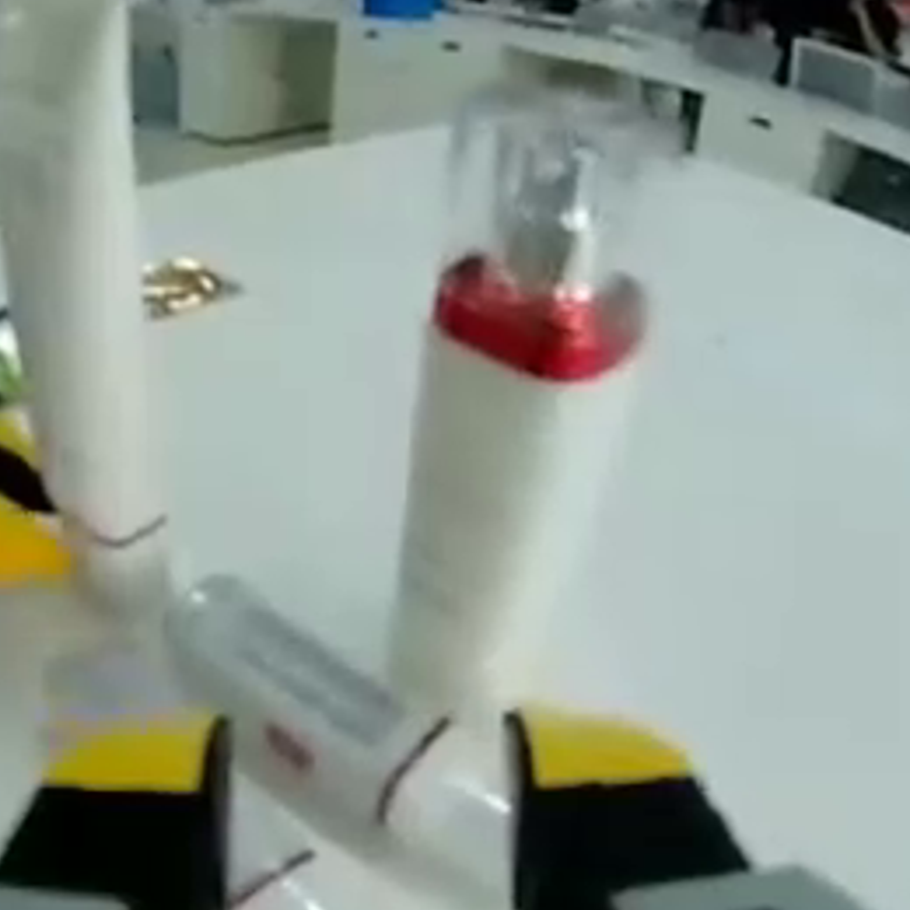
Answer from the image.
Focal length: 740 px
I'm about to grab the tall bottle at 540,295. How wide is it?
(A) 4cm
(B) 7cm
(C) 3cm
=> (A) 4cm
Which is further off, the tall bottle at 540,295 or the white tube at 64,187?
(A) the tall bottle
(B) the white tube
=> (B) the white tube
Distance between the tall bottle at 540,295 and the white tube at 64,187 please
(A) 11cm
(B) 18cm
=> (A) 11cm
